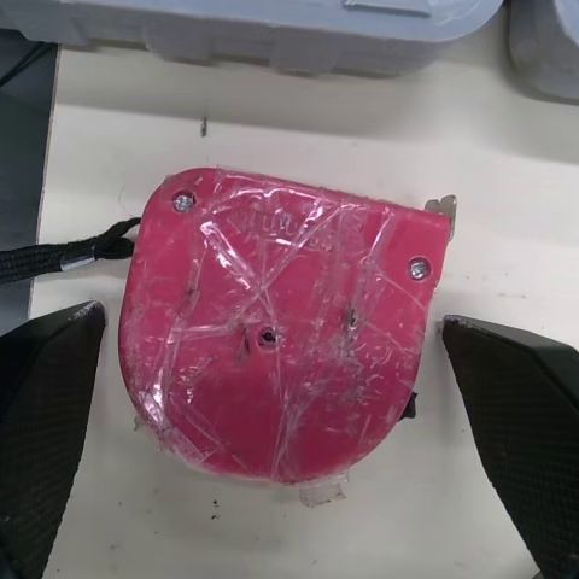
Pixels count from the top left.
### How much is the width of the tape measure? A rough figure will do.
6 centimetres.

